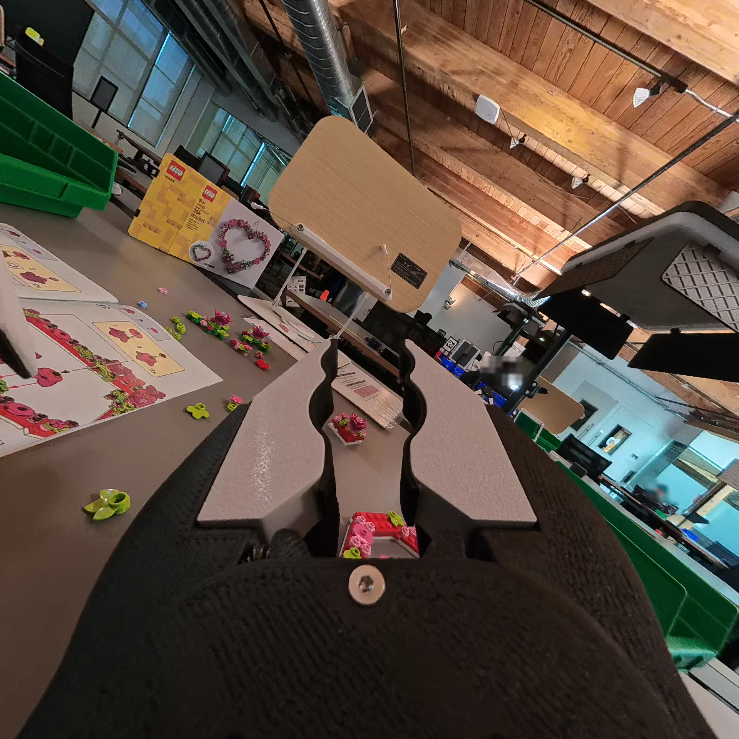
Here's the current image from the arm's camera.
From where the picture was taken, the spot at (603, 199) is about 12.2 feet away.
Of the spot at (738, 531) and the spot at (246, 224), the camera is closer to the spot at (246, 224).
The distance from the camera to the spot at (640, 49) is 7.3 feet.
The spot at (603, 199) and the spot at (172, 251) are 15.9 feet apart.
A straight line from the spot at (246, 224) to the spot at (738, 531) would be 23.5 feet long.
When the spot at (560, 116) and the spot at (172, 251) are compared by distance to the camera, the closer is the spot at (172, 251).
Measured from the camera, the spot at (156, 277) is 1.3 feet away.
